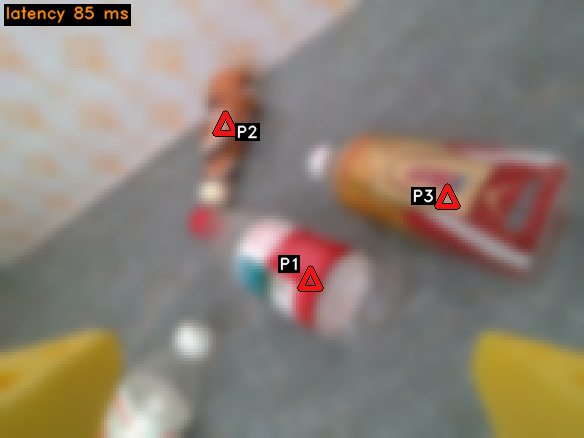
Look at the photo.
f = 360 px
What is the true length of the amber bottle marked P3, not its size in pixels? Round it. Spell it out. Fifteen centimetres.
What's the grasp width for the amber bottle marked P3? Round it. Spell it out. Seven centimetres.
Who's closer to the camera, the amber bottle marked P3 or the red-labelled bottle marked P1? The amber bottle.
